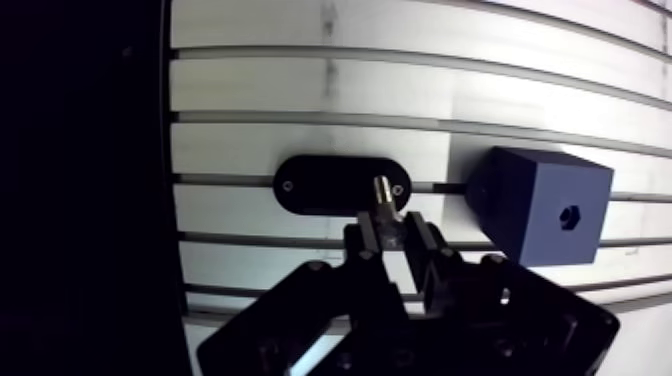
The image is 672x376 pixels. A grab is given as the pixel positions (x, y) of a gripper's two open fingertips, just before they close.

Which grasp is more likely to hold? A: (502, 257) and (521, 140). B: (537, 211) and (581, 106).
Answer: A

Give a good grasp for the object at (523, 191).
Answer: [[514, 254], [561, 147]]

